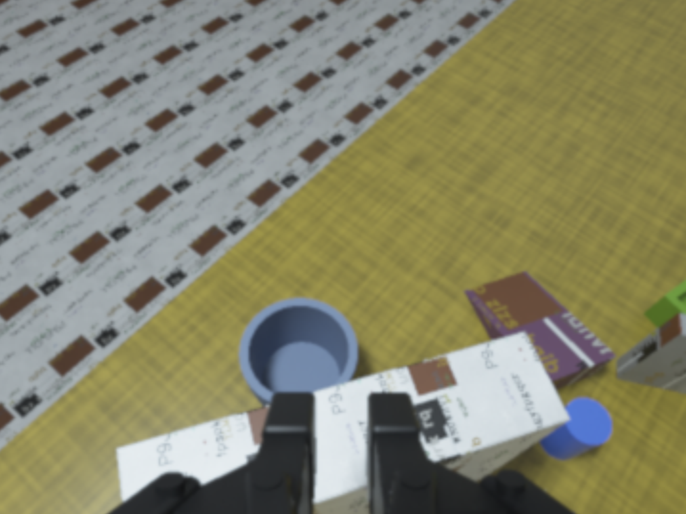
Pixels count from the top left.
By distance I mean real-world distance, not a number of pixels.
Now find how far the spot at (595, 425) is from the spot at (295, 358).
185 millimetres.
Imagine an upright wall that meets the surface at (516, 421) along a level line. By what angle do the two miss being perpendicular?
0°.
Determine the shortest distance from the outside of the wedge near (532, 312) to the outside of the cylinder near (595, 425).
15 millimetres.
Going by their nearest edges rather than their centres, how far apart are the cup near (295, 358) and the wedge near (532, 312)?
102 millimetres.
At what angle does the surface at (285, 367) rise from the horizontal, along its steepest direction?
0°.
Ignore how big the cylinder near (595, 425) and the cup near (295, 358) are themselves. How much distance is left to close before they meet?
123 millimetres.
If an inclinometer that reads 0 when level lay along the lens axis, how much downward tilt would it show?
57°.
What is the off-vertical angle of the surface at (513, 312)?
68°.
